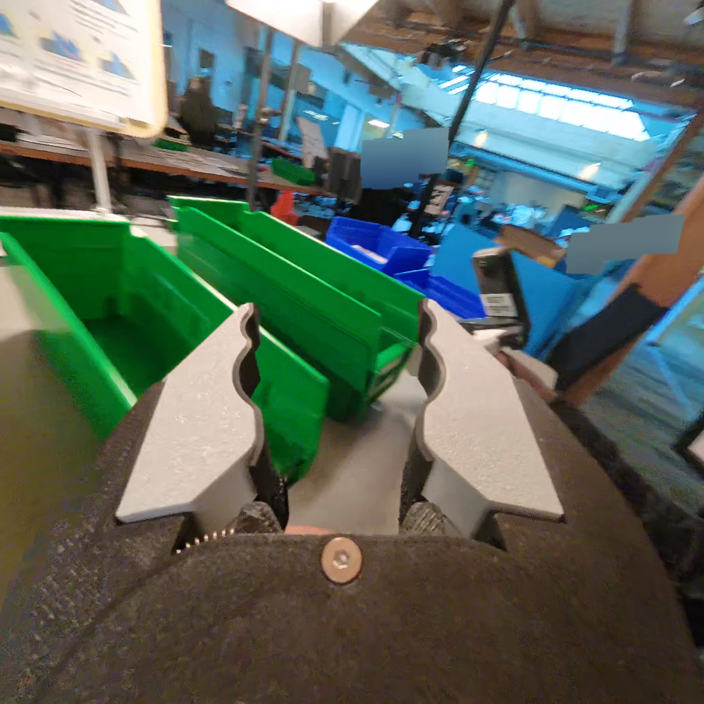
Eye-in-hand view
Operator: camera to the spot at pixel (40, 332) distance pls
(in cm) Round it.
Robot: 27 cm, roughly.
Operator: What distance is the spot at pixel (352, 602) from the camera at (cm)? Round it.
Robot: It's 5 cm away.
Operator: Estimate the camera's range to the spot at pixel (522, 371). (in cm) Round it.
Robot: About 41 cm from the camera.
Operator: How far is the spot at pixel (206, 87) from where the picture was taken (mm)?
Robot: Maybe 3242 mm.
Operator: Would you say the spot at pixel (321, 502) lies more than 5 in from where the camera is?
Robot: yes
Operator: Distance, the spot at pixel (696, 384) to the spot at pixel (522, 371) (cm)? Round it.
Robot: The distance is about 527 cm.
